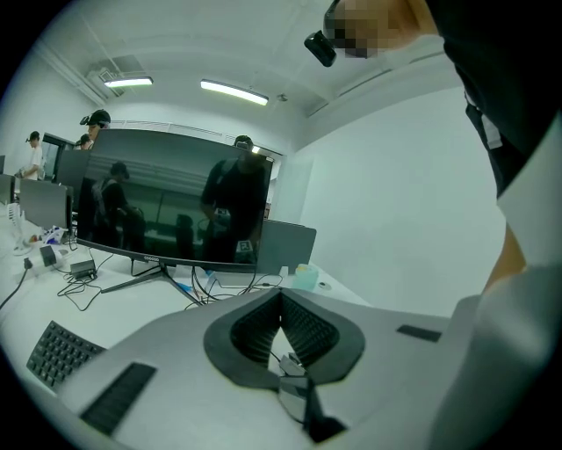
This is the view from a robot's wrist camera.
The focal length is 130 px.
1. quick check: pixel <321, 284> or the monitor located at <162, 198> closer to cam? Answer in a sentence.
In the comparison between pixel <321, 284> and the monitor located at <162, 198>, the closer to the camera is the monitor located at <162, 198>.
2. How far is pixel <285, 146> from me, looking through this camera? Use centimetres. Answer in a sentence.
Seen from the camera, pixel <285, 146> lies at a depth of 288.6 cm.
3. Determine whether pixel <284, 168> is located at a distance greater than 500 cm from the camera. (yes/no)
no
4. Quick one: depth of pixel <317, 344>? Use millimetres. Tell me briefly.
In camera coordinates, pixel <317, 344> has a depth of 61 mm.
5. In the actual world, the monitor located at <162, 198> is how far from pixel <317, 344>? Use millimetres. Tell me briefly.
Straight-line distance, the monitor located at <162, 198> to pixel <317, 344>: 419 mm.
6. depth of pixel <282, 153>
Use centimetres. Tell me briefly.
From the lens, pixel <282, 153> is about 290.3 cm away.
